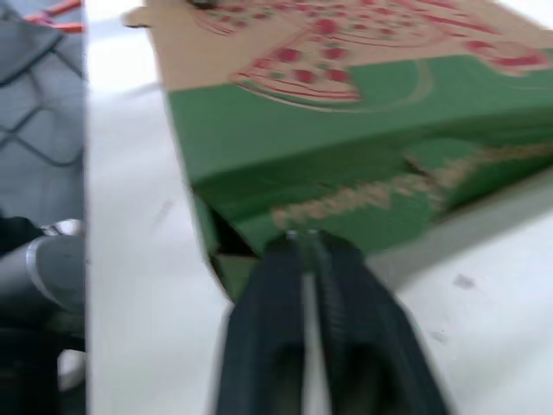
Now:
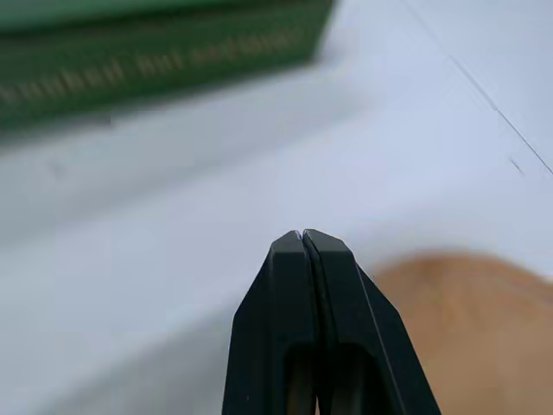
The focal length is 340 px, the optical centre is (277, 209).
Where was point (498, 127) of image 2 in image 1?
out of view
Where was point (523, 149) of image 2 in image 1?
out of view
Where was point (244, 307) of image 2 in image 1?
on the gripper
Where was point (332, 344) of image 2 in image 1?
on the gripper
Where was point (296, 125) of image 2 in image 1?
out of view
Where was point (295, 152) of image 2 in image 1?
out of view
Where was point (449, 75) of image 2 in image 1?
out of view
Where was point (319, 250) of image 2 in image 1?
on the gripper
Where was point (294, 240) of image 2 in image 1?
on the gripper
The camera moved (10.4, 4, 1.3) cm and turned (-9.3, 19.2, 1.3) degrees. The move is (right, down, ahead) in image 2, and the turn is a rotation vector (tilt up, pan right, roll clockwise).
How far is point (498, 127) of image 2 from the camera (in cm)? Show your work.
Match in image 1: out of view, so can't triangulate
Depth ≈ 23.3 cm
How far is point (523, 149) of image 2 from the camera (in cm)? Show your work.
Match in image 1: out of view, so can't triangulate
Depth ≈ 22.7 cm
